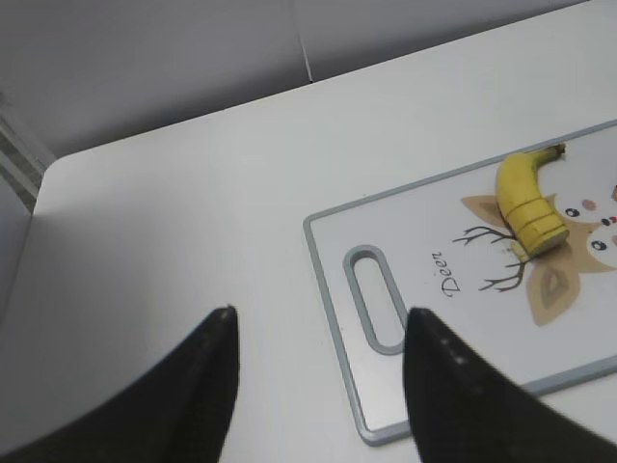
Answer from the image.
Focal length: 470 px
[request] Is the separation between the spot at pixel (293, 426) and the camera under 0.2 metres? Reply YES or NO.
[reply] NO
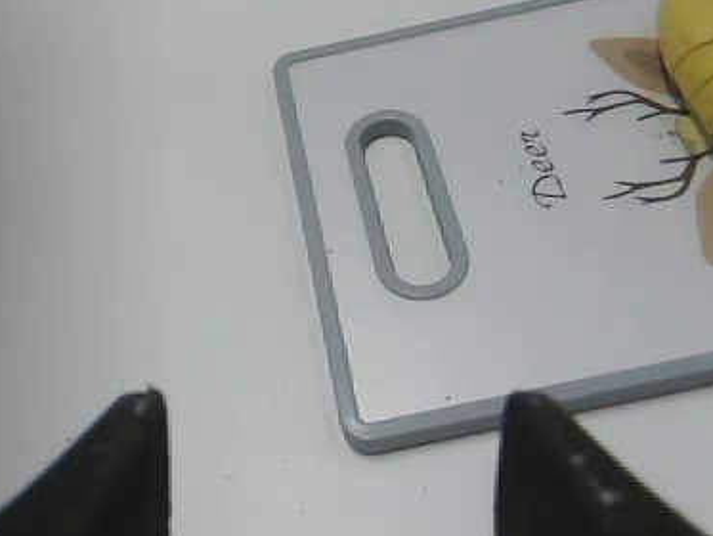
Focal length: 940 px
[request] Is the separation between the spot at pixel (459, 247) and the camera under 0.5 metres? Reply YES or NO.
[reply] YES
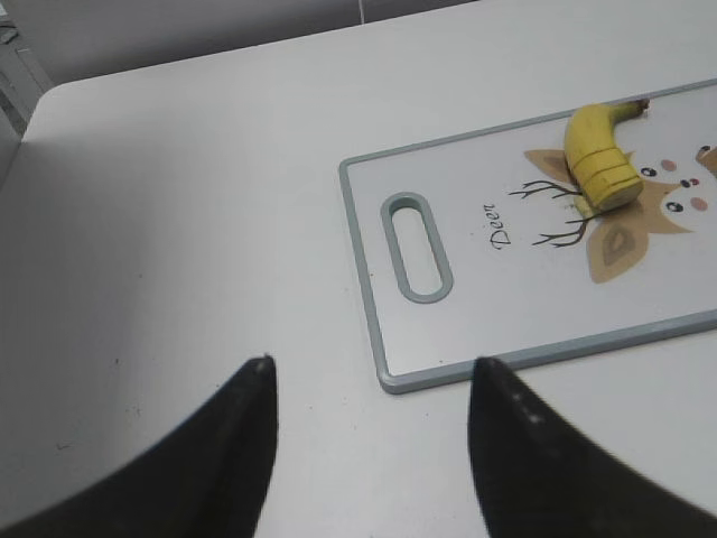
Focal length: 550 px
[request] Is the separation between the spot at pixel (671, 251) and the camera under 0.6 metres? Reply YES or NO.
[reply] YES
